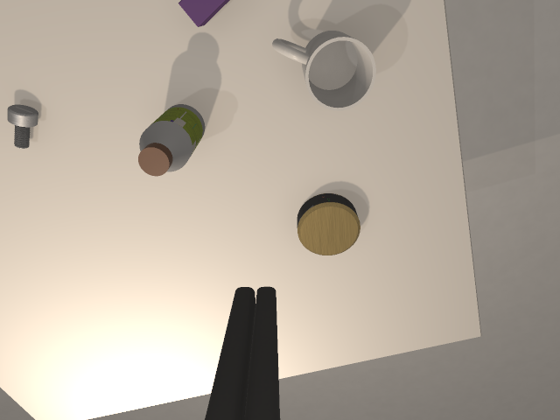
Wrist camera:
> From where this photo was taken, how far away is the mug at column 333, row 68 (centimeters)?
43.0cm or so.
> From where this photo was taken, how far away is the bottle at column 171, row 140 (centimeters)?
37.4cm or so.
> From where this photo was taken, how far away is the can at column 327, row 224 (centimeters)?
49.5cm or so.
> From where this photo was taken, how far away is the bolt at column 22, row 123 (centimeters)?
44.0cm or so.
